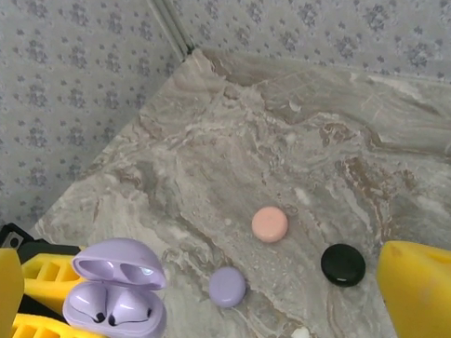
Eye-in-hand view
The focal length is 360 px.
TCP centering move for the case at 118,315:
Left by 3.4 centimeters / down by 6.7 centimeters
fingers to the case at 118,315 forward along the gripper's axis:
3.3 centimeters
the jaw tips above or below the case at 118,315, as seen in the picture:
Above
